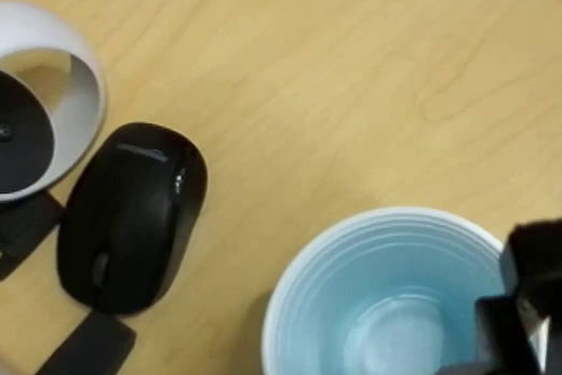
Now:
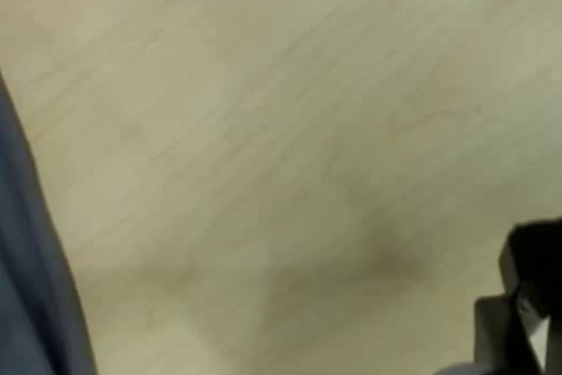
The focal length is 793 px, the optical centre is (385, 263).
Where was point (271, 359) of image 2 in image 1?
out of view
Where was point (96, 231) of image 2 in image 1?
out of view
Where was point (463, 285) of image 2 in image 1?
out of view
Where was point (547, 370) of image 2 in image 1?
on the gripper
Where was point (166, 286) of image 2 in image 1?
out of view
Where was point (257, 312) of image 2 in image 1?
out of view
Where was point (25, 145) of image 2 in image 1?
out of view
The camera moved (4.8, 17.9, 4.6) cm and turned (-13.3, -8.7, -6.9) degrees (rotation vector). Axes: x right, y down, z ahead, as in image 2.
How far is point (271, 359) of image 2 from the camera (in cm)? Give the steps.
Same point in image 1: out of view, so can't triangulate
Depth: about 35.4 cm
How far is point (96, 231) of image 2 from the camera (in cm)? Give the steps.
Same point in image 1: out of view, so can't triangulate
Depth: about 36.5 cm
